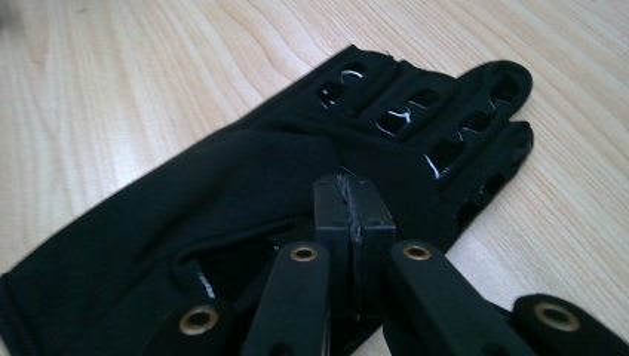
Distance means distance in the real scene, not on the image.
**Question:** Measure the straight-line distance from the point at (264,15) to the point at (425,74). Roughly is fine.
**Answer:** 97 millimetres.

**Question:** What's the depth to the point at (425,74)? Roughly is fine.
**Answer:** 163 millimetres.

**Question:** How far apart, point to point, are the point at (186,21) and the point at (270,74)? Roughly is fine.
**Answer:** 65 millimetres.

